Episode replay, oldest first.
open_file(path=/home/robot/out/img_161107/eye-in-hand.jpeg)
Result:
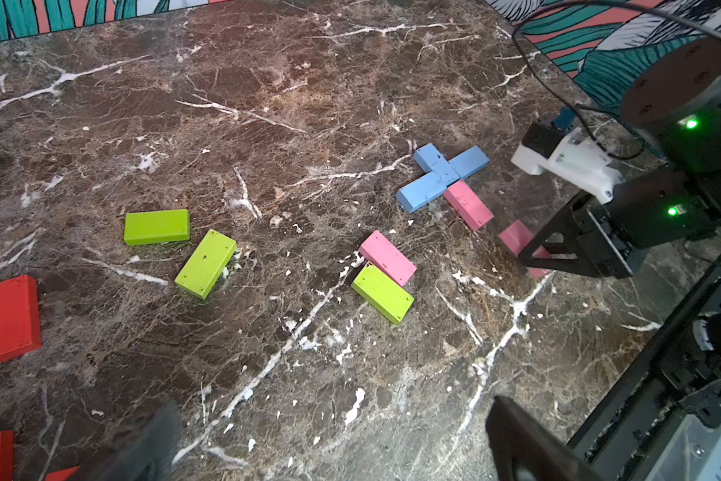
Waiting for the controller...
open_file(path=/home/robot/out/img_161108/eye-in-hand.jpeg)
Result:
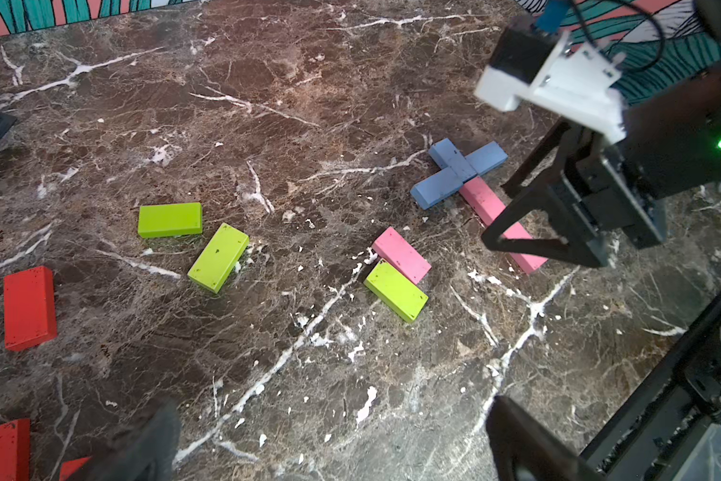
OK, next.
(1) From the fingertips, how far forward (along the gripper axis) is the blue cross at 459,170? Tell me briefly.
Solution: About 33.4 centimetres along the axis.
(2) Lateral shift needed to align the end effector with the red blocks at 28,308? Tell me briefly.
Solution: Around 25.5 centimetres left.
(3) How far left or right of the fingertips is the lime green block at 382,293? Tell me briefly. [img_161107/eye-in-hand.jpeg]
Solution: 5.3 centimetres right, roughly.
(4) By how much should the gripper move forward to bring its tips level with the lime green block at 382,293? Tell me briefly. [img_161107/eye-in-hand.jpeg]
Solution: 20.6 centimetres ahead.
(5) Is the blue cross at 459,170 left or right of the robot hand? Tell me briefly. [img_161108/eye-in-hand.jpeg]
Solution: right
